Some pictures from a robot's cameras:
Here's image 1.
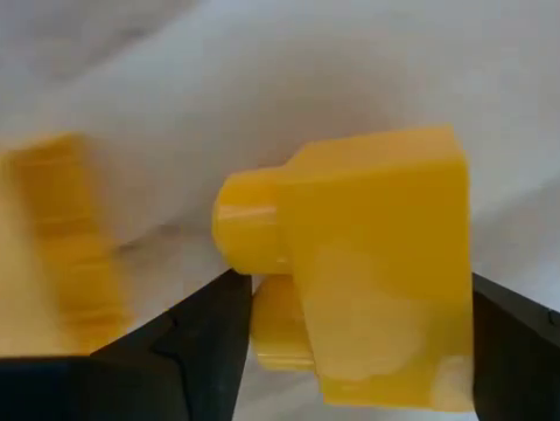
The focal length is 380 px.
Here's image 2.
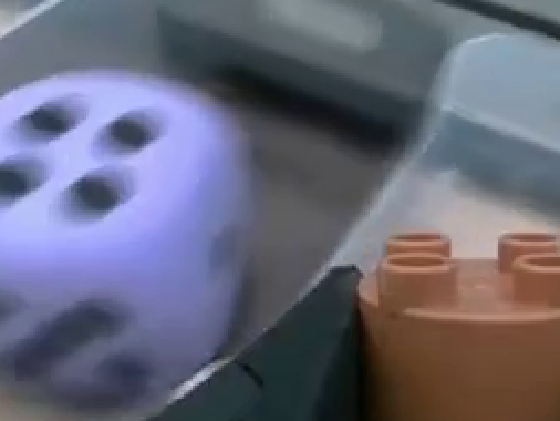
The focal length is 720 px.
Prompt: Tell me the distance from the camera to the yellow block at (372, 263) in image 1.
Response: That's 7.6 cm.

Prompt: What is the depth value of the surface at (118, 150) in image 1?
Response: The camera is 10.5 cm from the surface at (118, 150) in image 1.

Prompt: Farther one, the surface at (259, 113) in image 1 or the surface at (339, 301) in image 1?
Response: I think the surface at (259, 113) in image 1.

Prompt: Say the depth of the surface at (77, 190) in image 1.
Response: The camera is 10.6 cm from the surface at (77, 190) in image 1.

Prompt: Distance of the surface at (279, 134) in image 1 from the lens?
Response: Maybe 10.3 cm.

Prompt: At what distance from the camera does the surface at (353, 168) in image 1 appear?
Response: Its depth is about 7.2 cm.

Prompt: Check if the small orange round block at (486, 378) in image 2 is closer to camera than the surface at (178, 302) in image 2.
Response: Yes

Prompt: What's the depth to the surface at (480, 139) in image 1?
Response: 10.3 cm.

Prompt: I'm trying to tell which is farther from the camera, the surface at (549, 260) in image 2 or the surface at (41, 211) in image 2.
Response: That's the surface at (41, 211) in image 2.

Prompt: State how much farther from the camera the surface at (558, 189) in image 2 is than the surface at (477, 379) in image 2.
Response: Close to 21.1 cm.

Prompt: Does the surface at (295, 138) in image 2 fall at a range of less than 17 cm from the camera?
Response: No

